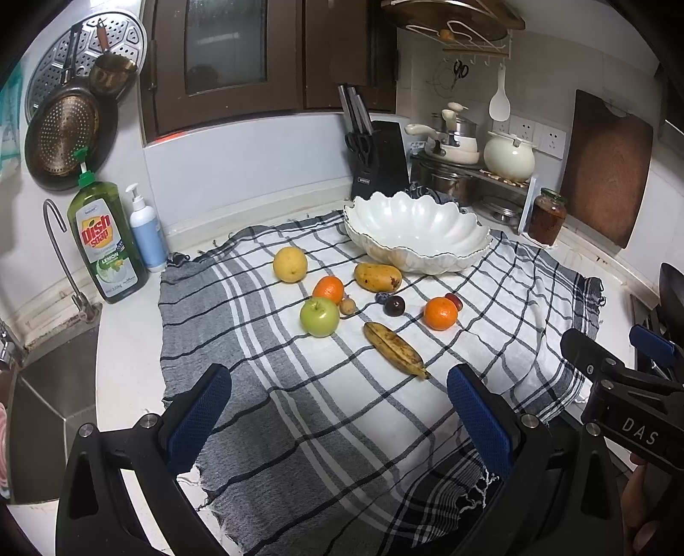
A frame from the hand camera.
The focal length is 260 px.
> If the gripper fingers can only open to 6 cm, is the banana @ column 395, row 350 narrow enough to fit between them? Return a boolean.
true
> Versus the cloth @ column 328, row 450, is the dish soap bottle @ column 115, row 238 further right or further left in the image?
left
> Moving the banana toward the dish soap bottle: is that a move to the left or to the right in this view?
left
> Picture-wise, does getting the dish soap bottle to the cloth @ column 328, row 450 require moving it down or up?
down
